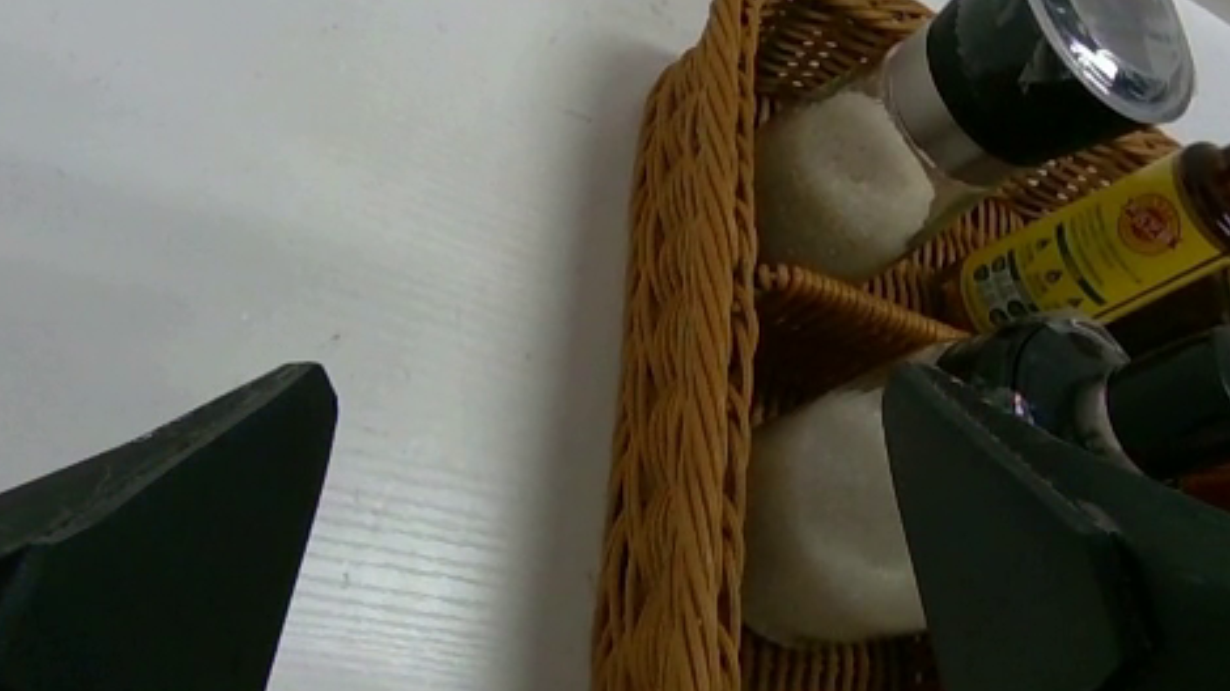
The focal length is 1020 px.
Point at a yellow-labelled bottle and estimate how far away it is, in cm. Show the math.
Pixel: (1192, 213)
Endpoints: (1158, 164), (1209, 269)
Apparent span = sqrt((1209 - 1158)^2 + (269 - 164)^2) = 117 px
Actual span ≈ 3.4 cm
Distance = focal length * actual span / apparent span = 1020 * 3.4 / 117 = 29.6 cm
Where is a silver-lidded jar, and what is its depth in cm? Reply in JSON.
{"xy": [1058, 51], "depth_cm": 23.4}
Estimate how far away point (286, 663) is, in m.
0.23
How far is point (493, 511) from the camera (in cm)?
26.6
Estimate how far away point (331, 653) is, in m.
0.23
